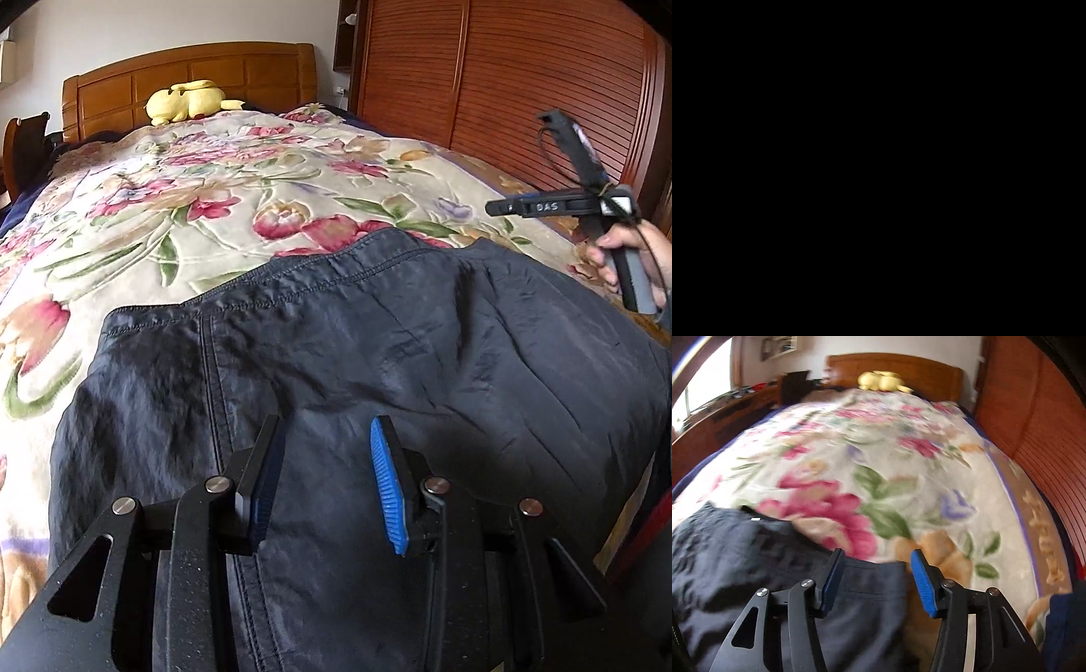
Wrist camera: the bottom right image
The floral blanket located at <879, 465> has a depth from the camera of 389 mm.
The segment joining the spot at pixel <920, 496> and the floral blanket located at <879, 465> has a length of 139 mm.
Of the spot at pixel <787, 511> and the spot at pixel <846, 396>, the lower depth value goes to the spot at pixel <787, 511>.
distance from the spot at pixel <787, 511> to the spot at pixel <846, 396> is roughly 1153 mm
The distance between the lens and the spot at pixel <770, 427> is 612 mm.
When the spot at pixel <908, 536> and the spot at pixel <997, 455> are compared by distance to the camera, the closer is the spot at pixel <908, 536>.
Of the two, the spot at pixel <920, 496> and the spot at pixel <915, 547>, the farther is the spot at pixel <920, 496>.
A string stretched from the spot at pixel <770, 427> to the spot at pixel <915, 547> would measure 900 mm.
